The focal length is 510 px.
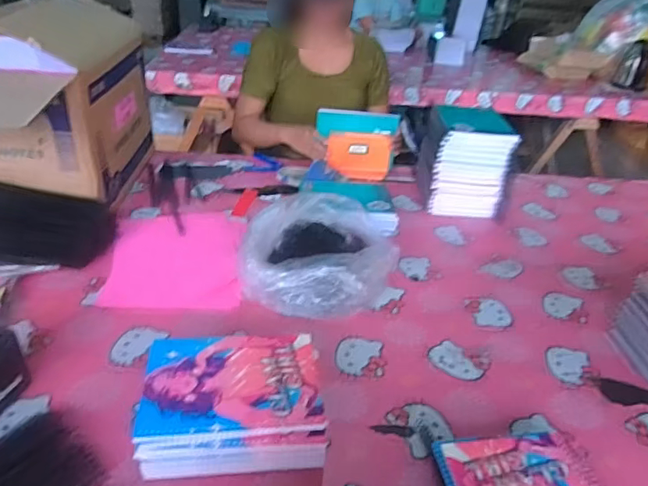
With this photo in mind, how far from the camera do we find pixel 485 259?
40.17 inches

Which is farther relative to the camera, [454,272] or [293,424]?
[454,272]

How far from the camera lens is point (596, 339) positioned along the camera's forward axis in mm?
829

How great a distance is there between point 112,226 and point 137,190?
0.179m

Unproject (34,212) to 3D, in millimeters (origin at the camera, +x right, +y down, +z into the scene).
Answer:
(-538, -56, 941)

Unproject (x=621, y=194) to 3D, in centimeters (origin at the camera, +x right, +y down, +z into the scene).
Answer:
(79.6, -12.8, 135.1)

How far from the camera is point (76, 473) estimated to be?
551 millimetres

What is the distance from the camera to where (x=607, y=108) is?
2.351m

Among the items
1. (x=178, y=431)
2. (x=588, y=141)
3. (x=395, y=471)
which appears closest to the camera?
(x=178, y=431)

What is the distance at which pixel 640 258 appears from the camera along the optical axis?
42.29 inches

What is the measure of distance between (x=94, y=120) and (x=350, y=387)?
26.31 inches

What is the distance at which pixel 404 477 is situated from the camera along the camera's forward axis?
1.913 feet

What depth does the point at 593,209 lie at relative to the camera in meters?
1.260

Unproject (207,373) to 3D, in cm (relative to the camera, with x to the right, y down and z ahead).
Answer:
(-13.8, 15.5, 59.9)

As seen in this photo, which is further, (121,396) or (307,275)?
(307,275)

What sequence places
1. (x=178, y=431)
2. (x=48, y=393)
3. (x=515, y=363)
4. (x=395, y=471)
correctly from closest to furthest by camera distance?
(x=178, y=431)
(x=395, y=471)
(x=48, y=393)
(x=515, y=363)

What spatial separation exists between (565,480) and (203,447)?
390 millimetres

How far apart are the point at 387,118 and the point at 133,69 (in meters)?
0.607

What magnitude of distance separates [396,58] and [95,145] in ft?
6.770

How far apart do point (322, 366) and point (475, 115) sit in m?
0.701

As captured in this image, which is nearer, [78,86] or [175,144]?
[78,86]

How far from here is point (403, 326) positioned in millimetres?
813

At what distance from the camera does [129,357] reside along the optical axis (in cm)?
71.3
